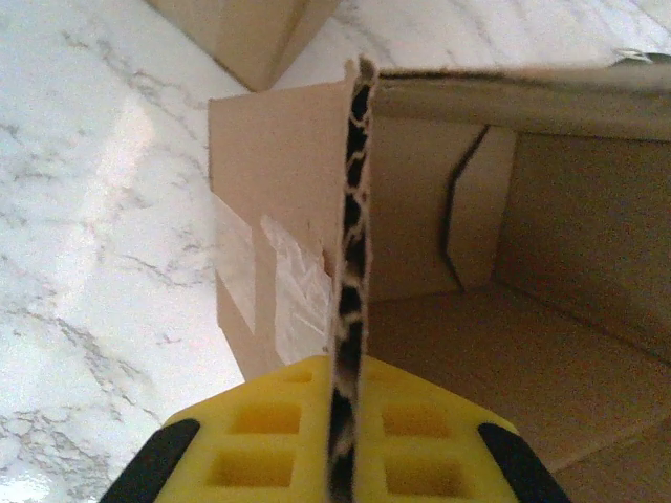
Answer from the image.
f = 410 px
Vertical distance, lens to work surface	287 mm
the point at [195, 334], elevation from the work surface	0 mm
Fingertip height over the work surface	196 mm
